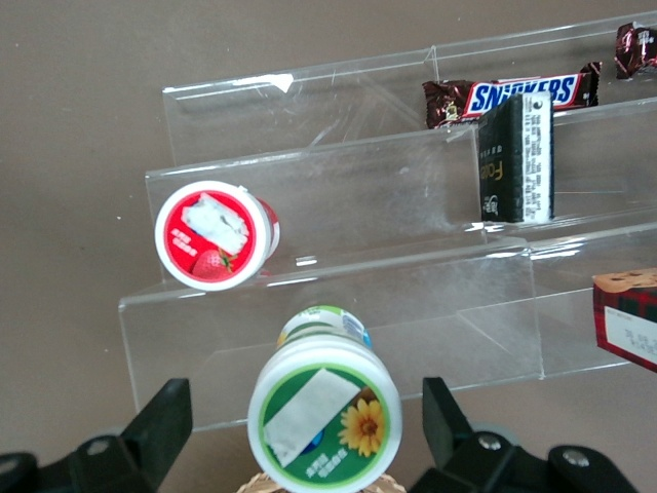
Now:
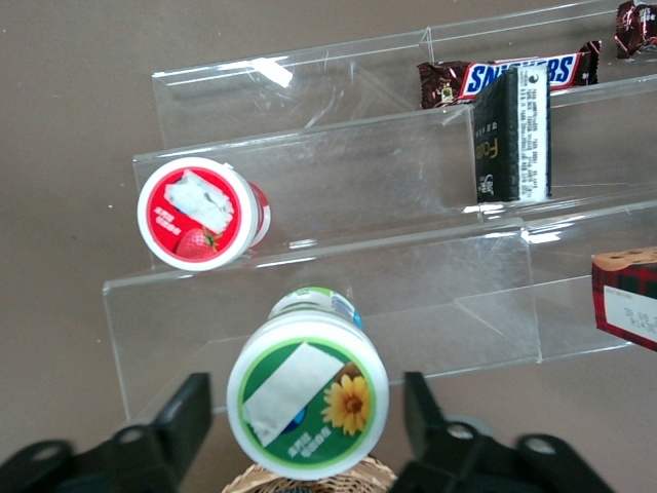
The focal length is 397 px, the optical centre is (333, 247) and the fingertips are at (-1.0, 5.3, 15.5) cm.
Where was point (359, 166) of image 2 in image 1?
[367, 184]
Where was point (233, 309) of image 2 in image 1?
[245, 326]
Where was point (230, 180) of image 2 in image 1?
[245, 203]
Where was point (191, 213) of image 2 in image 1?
[207, 235]
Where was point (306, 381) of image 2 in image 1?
[324, 405]
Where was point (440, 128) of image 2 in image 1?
[446, 147]
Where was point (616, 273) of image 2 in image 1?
[617, 295]
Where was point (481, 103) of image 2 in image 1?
[487, 125]
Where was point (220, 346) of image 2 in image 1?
[231, 361]
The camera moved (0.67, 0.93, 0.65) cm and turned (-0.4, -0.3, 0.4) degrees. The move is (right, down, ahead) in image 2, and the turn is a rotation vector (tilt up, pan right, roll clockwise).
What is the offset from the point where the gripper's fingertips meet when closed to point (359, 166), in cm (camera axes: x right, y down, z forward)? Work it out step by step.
In image 1: (367, 184)
Lens distortion: small
Corrected for the turn = (367, 184) rotated by (0.4, 0.3, -0.4) degrees = (369, 181)
Disparity in y = 181 - 166 = 15 px
Pixels from centre = 181 - 247 = -66 px
Depth = (focal length * move down - pixels from centre * move ahead) / disparity = (397 * 0.93 - (-66) * 0.65) / 15 = (369.21 - (-42.9)) / 15 = 412.11 / 15 = 27.5 cm
Right of the camera = (x - centre x) * depth / focal length = (359 - 333) * 27.5 / 397 = 1.8 cm
Down from the camera = (y - centre y) * depth / focal length = (166 - 247) * 27.5 / 397 = -5.6 cm
From the fingertips = (right, down, depth) - fingertips = (1.8, -5.6, 27.5) - (-1.0, 5.3, 15.5) = (2.8, -10.9, 12.0) cm
If I closed now, would that point be between the fingertips? no
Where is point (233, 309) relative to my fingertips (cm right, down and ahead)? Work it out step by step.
In image 1: (245, 326)
Lens distortion: small
Corrected for the turn = (245, 326) rotated by (0.4, 0.3, -0.4) degrees = (248, 324)
Disparity in x = 248 - 233 = 15 px
Pixels from centre = 248 - 333 = -85 px
Depth = (focal length * move right - pixels from centre * move ahead) / disparity = (397 * 0.67 - (-85) * 0.65) / 15 = (265.99 - (-55.25)) / 15 = 321.24 / 15 = 21.4 cm
Right of the camera = (x - centre x) * depth / focal length = (233 - 333) * 21.4 / 397 = -5.4 cm
Down from the camera = (y - centre y) * depth / focal length = (309 - 247) * 21.4 / 397 = 3.3 cm
From the fingertips = (right, down, depth) - fingertips = (-5.4, 3.3, 21.4) - (-1.0, 5.3, 15.5) = (-4.4, -2.0, 5.9) cm
If I closed now, would that point be between the fingertips? no
